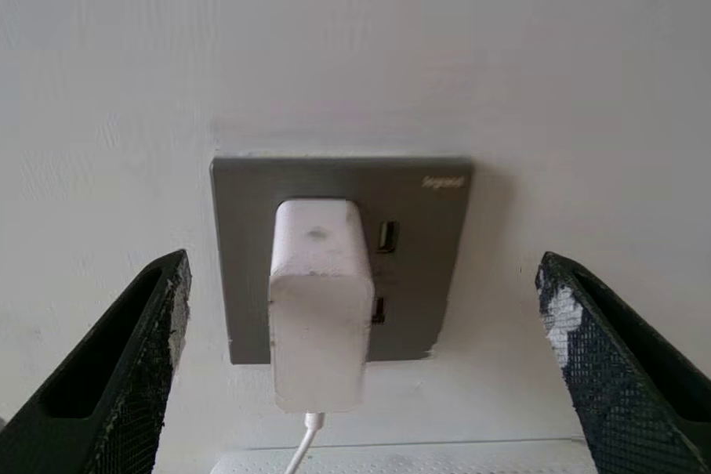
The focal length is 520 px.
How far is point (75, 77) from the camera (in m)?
0.154
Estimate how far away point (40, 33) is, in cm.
14.8
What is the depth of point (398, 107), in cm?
16.1
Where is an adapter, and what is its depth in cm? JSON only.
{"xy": [321, 313], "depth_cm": 13.9}
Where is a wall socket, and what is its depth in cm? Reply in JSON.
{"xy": [437, 235], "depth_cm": 17.9}
